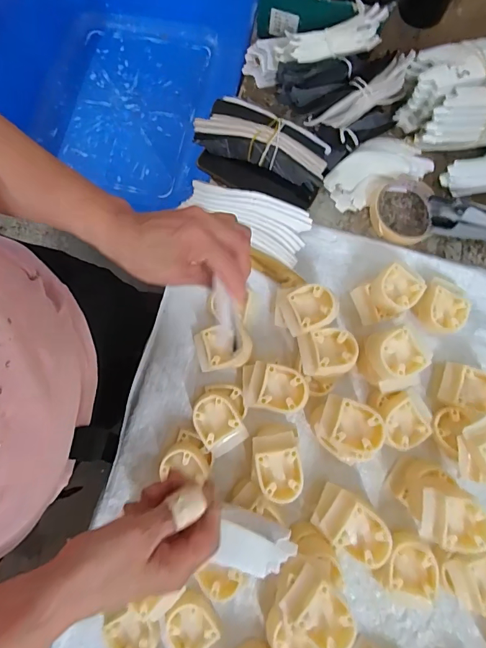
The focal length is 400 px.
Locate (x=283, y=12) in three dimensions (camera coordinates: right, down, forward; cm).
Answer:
(5.5, -43.0, 49.2)

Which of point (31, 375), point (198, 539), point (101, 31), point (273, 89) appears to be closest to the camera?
point (31, 375)

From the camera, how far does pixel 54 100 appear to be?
2.708ft

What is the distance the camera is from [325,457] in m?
0.506

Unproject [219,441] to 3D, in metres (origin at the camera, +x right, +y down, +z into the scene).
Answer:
(-0.028, 0.121, 0.467)

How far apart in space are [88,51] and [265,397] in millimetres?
876

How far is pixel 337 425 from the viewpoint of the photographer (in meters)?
0.438

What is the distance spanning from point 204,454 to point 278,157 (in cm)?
35.9

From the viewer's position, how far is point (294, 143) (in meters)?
0.488

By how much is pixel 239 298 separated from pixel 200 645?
362 mm

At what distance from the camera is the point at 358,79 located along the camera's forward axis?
0.470 m

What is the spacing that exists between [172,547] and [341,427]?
0.210 m

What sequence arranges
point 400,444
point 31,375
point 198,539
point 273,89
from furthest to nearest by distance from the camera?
point 273,89 > point 400,444 > point 198,539 > point 31,375

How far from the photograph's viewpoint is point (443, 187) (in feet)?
1.717

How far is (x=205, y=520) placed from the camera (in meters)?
0.324

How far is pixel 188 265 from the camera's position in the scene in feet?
1.034

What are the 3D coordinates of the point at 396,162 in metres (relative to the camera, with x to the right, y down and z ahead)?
(0.209, -0.224, 0.532)

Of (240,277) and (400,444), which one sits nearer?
(240,277)

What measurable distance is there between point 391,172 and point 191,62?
577 millimetres

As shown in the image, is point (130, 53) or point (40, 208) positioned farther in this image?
point (130, 53)

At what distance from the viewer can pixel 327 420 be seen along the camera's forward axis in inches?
17.65

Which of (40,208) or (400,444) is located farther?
(400,444)

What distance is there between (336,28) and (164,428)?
1.751 ft
